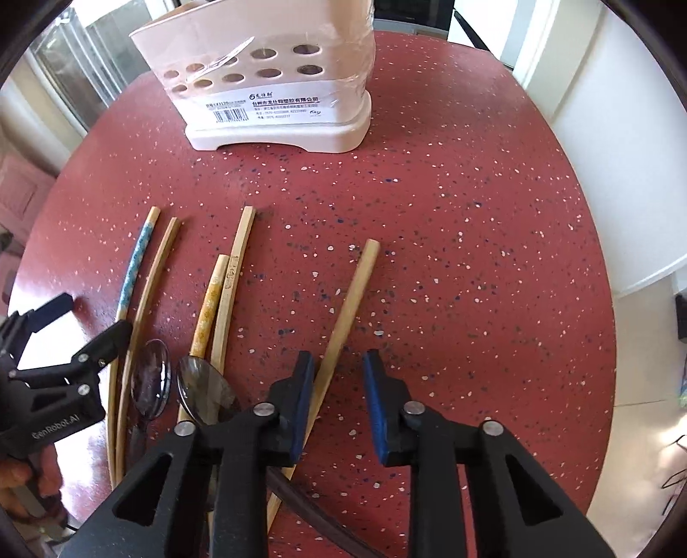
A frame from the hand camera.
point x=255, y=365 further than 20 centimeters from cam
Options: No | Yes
No
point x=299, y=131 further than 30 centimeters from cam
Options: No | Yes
No
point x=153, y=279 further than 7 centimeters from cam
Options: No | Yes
Yes
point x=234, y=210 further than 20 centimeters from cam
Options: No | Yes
No
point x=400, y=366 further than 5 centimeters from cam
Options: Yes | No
Yes
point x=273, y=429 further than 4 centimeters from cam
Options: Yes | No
Yes
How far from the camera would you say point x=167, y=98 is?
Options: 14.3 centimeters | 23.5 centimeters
23.5 centimeters
